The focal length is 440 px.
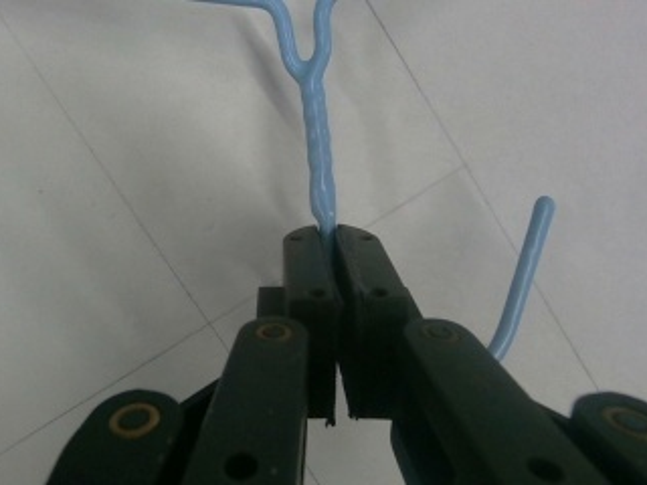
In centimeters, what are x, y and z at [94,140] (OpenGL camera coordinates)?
(-6.9, 3.1, -12.6)

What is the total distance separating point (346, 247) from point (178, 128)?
6.9 centimetres

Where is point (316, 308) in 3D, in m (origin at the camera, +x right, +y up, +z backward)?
(-0.001, -0.011, -0.074)

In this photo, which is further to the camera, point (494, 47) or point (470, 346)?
point (494, 47)

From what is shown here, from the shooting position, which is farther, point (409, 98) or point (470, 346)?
point (409, 98)

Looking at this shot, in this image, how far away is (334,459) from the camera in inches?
5.72

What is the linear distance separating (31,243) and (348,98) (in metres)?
0.107

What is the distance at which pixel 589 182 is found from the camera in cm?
13.8

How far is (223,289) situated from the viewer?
0.135 m

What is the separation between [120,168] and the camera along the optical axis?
0.419 ft

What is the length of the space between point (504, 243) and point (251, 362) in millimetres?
102

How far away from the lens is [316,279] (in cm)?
8.0

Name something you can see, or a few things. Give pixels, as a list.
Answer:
- wire [322,203]

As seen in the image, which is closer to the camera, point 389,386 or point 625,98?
point 389,386

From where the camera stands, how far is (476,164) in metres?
0.135

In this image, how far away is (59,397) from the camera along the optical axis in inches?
5.37

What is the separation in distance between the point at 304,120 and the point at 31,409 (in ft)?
0.421

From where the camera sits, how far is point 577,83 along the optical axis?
134 millimetres
